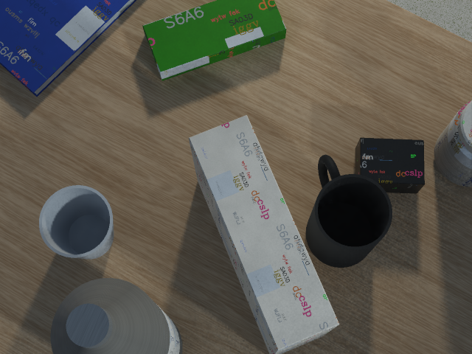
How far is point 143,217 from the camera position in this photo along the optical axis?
89.5 cm

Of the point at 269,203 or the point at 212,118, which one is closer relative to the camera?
the point at 269,203

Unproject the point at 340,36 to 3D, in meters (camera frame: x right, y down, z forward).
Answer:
(0.124, -0.167, 0.951)

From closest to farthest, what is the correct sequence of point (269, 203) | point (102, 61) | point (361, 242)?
point (269, 203) < point (361, 242) < point (102, 61)

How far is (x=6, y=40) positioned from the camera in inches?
36.86

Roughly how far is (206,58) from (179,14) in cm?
6.2

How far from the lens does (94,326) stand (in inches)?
21.94

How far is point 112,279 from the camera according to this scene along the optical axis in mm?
642

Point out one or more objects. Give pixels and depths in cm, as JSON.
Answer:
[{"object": "bottle", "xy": [112, 321], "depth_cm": 57.5}]

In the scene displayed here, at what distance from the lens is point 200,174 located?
80.2 centimetres

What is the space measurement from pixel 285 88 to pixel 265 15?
0.287 ft

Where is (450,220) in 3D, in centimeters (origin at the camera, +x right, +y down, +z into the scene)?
(24.0, 4.9, 89.2)

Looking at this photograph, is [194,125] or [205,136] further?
[194,125]

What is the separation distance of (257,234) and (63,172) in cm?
28.9

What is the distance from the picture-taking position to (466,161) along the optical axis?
82.7 centimetres

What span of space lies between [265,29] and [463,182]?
28.3 centimetres

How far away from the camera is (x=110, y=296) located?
60.7 centimetres

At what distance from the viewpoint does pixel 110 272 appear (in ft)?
2.885
